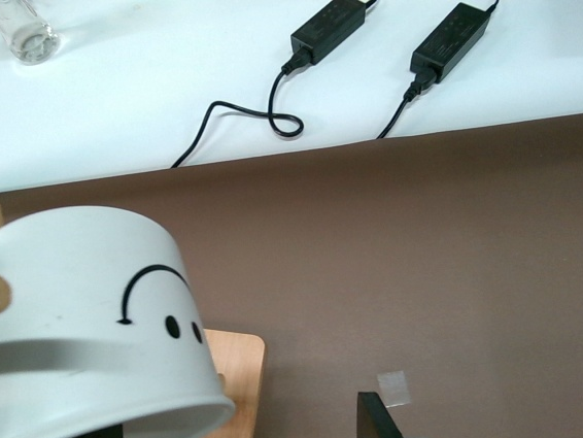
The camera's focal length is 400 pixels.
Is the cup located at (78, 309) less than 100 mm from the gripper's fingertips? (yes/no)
yes

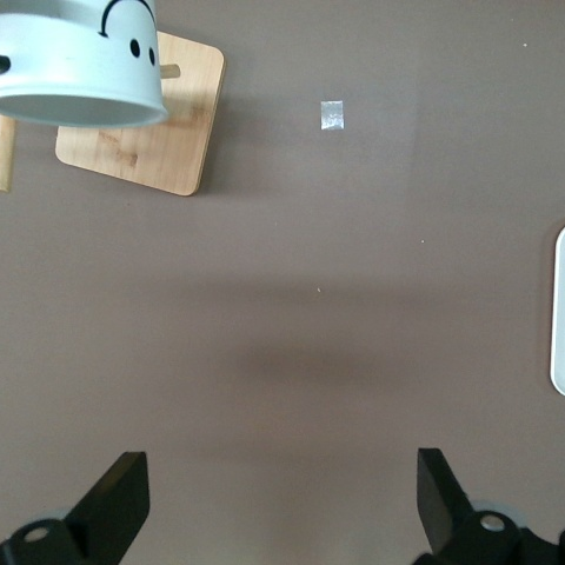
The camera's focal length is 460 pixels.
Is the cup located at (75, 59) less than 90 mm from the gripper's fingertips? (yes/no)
no

